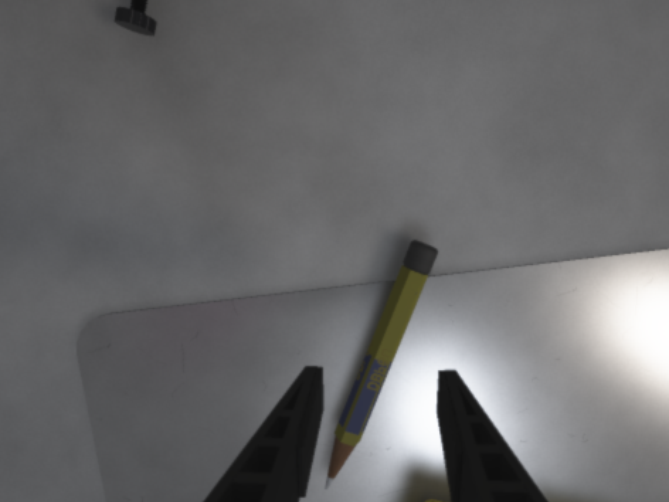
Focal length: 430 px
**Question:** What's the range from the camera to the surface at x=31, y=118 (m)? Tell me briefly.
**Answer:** The surface at x=31, y=118 is at a depth of 0.157 metres.

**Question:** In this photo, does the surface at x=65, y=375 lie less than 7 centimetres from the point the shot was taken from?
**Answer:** no

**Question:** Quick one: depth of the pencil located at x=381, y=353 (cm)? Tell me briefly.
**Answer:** Relative to the camera, the pencil located at x=381, y=353 sits at a depth of 15.9 centimetres.

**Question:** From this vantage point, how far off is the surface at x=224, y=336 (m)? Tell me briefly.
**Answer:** Looking through the camera, the surface at x=224, y=336 is about 0.169 metres away.

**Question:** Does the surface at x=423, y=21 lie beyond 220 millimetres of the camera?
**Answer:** no

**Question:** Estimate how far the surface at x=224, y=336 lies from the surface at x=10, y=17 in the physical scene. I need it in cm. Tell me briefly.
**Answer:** Going straight from the surface at x=10, y=17 to the surface at x=224, y=336 covers 13.2 centimetres.

